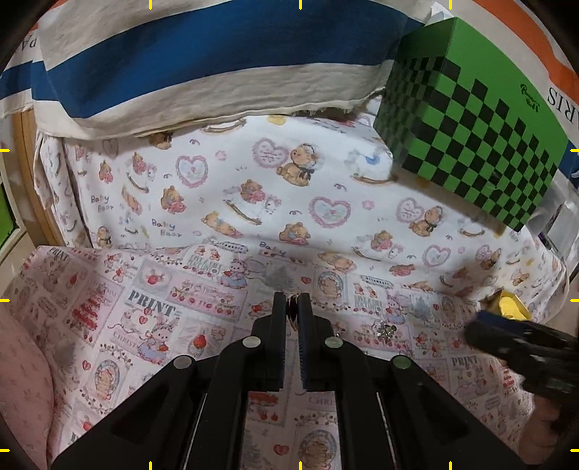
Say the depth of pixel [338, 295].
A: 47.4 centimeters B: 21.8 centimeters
B
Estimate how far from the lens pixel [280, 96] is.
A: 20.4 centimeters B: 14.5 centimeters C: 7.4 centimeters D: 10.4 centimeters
B
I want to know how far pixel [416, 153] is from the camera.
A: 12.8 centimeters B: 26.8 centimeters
A
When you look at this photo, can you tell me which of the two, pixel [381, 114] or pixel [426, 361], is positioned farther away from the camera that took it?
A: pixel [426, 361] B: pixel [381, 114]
B
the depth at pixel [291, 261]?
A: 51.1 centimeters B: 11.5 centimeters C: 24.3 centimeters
C
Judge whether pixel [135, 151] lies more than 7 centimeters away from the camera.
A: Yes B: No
A
